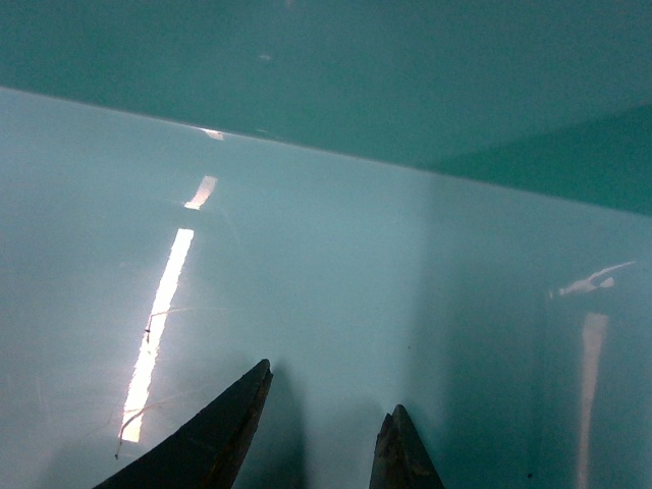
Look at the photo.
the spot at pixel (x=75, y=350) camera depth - 4.1 inches
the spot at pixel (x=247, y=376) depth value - 3.3 inches
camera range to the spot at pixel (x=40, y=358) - 4.0 inches
